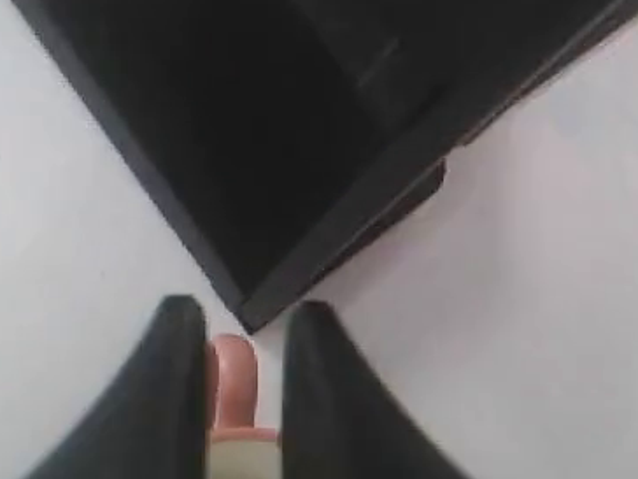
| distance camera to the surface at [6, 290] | 32 cm |
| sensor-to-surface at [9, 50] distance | 36 cm |
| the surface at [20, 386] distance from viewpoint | 31 cm |
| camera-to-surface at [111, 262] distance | 34 cm |
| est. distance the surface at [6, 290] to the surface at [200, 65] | 13 cm |
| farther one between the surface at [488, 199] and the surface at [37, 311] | the surface at [488, 199] |
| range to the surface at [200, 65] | 37 cm |
